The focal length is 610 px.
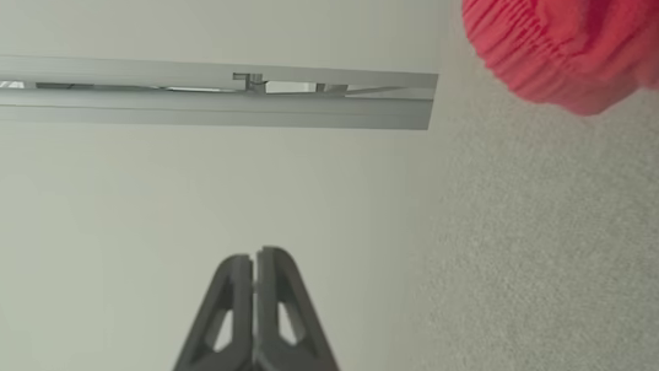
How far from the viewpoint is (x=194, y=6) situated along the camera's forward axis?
59.5 cm

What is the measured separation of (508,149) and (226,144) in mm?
432

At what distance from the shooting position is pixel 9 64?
1.909 feet

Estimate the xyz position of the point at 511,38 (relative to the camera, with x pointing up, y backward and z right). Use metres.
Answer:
(0.036, -0.152, 0.043)

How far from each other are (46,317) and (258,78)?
0.404m

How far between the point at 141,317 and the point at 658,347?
2.184 ft

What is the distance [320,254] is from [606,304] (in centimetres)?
57.1

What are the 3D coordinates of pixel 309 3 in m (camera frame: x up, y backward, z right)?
(0.187, -0.616, -0.022)

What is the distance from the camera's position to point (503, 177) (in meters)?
0.298

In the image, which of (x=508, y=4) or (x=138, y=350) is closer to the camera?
(x=508, y=4)

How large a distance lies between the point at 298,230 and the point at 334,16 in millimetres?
266

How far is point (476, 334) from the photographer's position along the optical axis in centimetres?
32.2

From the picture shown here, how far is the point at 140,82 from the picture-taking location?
2.028ft

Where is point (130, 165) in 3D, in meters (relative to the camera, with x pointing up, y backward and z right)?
(0.023, -0.657, -0.225)

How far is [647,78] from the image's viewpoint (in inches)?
5.80

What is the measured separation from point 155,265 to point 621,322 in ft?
1.975

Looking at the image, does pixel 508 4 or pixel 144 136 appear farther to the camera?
pixel 144 136

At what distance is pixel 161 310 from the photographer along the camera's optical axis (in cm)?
75.6

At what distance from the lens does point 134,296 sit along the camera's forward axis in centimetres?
73.8

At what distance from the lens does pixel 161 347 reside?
78.4 cm

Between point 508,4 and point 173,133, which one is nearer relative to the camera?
point 508,4
